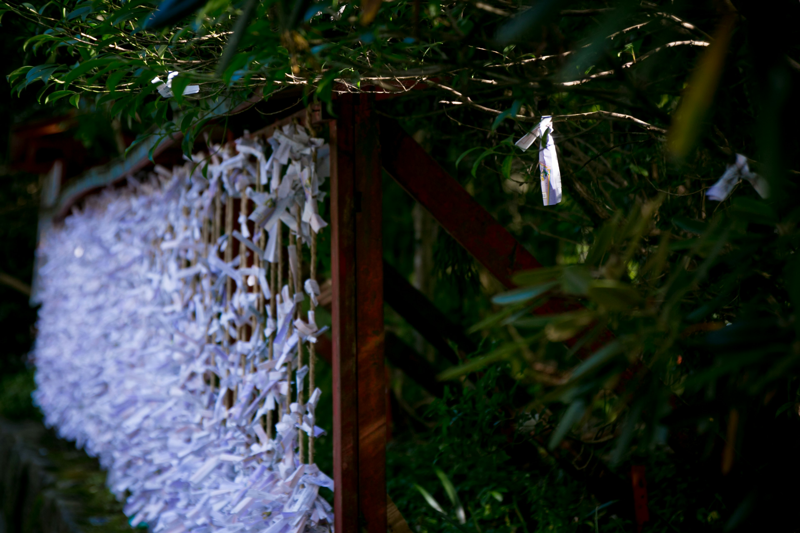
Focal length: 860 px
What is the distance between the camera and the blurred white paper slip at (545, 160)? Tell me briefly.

Approximately 157 cm.

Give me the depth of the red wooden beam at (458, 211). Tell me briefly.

Somewhere near 188 cm.

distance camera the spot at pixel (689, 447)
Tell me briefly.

195 cm.

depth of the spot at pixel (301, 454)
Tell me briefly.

Maybe 192 cm.

